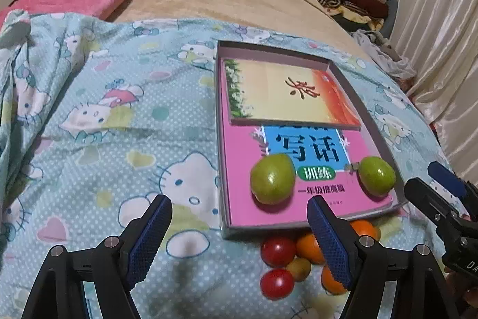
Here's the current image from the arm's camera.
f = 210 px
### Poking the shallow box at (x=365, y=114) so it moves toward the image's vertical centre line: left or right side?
Right

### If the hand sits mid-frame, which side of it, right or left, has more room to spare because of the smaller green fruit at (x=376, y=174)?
Left

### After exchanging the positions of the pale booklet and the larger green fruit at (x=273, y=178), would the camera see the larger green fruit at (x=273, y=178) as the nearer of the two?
No

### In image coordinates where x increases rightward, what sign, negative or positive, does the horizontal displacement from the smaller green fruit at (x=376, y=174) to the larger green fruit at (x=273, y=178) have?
Negative

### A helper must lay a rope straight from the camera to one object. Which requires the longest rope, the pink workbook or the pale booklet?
The pale booklet

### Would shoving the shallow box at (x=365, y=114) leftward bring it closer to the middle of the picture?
Yes

